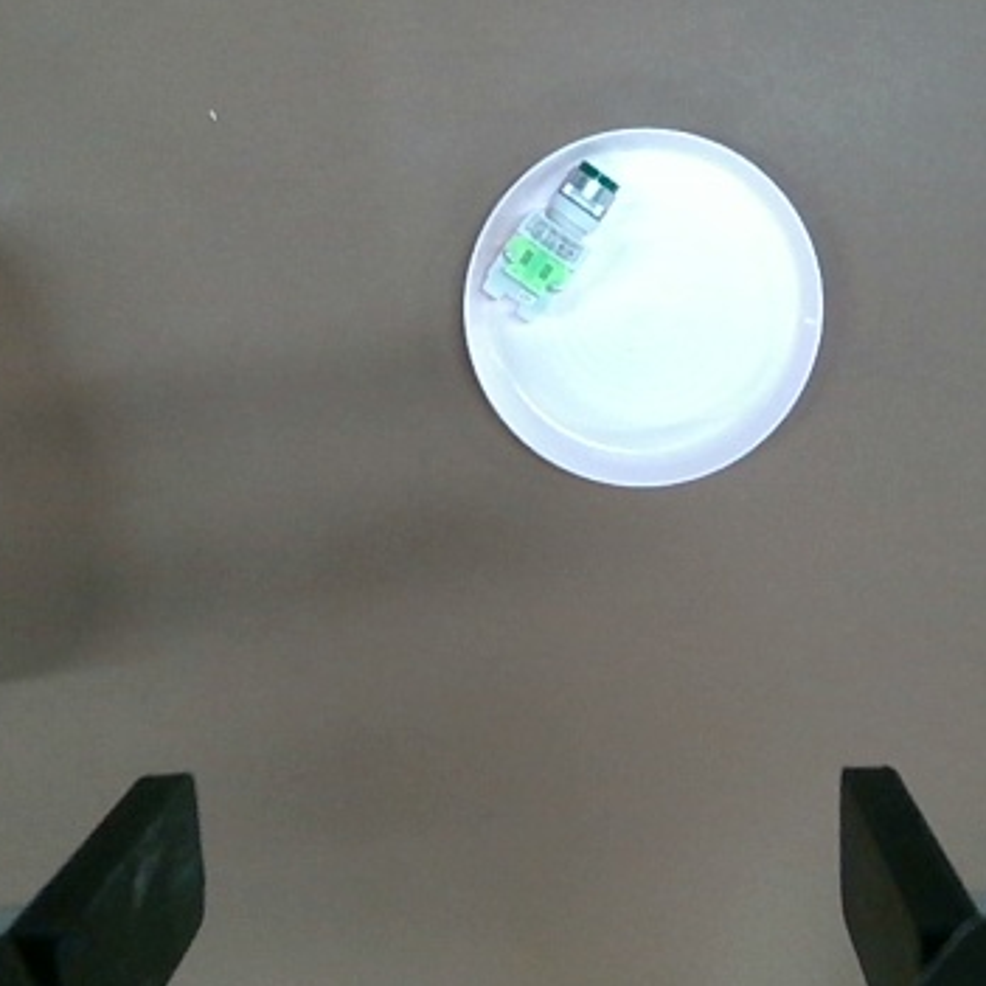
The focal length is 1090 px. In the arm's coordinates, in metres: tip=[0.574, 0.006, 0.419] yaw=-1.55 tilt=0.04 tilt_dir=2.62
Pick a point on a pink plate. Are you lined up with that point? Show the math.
Pink plate: pixel (684, 363)
Going straight down, the gripper lands at: (583, 385)
Offset right in the picture ≈ 0.053 m
Offset up in the picture ≈ 0.011 m
Picture right, in the arm's axes = (cos(yaw), sin(yaw)) = (cos(-1.55), sin(-1.55)) = (0.021, -1.000)
Picture up, in the arm's axes = (-sin(yaw), cos(yaw)) = (1.000, 0.021)
Move = offset right × picture right + offset up × picture up = 0.053 × (0.021, -1.000) + 0.011 × (1.000, 0.021) = (0.012, -0.053) m
New position = tip + move = (0.574, 0.006) + (0.012, -0.053) = (0.586, -0.047) m
Distance to move = √(0.012² + (-0.053)²) = 0.054 m
Lined up (within 0.02 m)? 0.054 ≥ 0.02, so no
